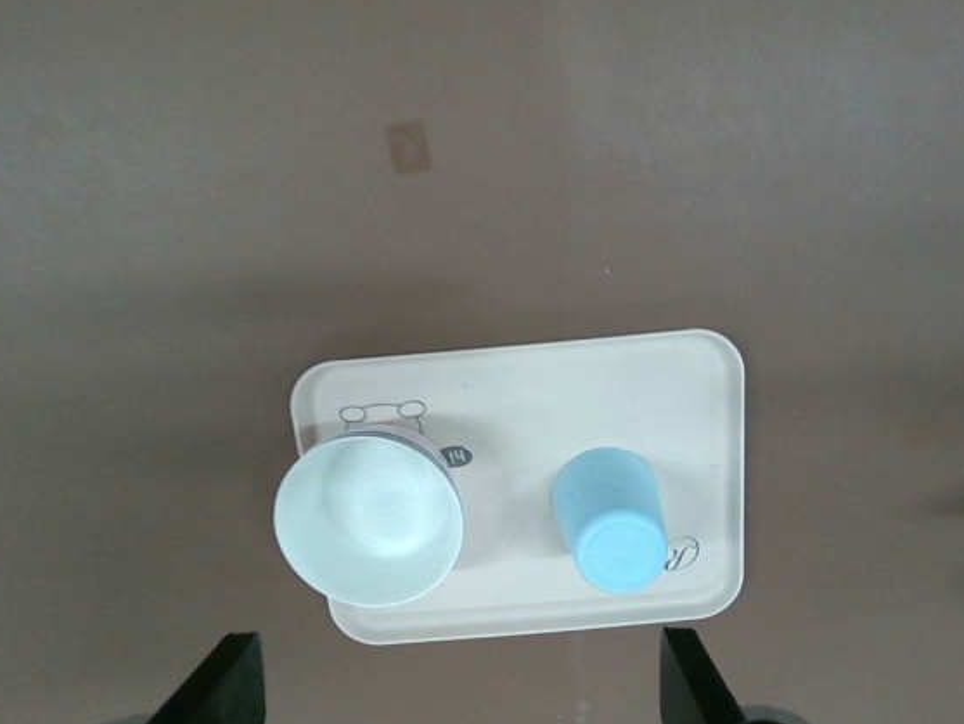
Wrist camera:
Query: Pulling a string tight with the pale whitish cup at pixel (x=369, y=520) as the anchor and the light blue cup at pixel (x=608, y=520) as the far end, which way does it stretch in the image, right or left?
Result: right
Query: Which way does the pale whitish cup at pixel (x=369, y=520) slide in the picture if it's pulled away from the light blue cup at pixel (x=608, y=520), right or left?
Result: left
